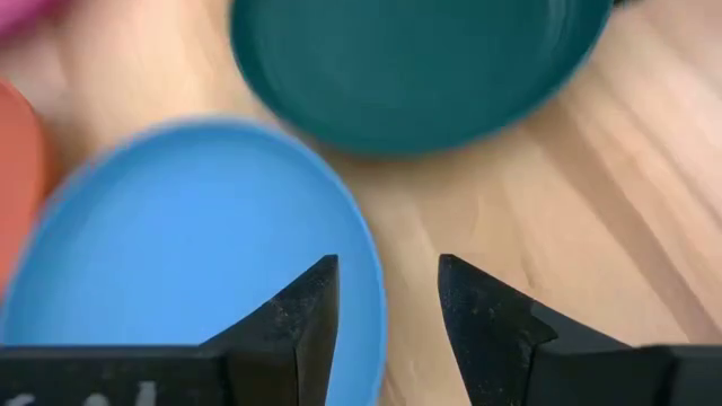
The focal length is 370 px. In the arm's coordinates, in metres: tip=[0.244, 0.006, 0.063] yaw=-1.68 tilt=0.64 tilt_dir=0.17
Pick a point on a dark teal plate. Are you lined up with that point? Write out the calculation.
Dark teal plate: pixel (417, 68)
Spot straight below the gripper: (412, 281)
Offset right in the image ~ 0.007 m
Offset up in the image ~ 0.117 m
Image right, in the arm's axes = (cos(yaw), sin(yaw)) = (cos(-1.68), sin(-1.68)) = (-0.109, -0.994)
Image up, in the arm's axes = (-sin(yaw), cos(yaw)) = (0.994, -0.109)
Move = offset right * image right + offset up * image up = 0.007 * (-0.109, -0.994) + 0.117 * (0.994, -0.109) = (0.116, -0.020) m
New position = tip + move = (0.244, 0.006) + (0.116, -0.020) = (0.360, -0.014) m
Distance to move = sqrt(0.116**2 + (-0.020)**2) = 0.118 m
Lined up (within 0.02 m)? 0.118 >= 0.02, so no
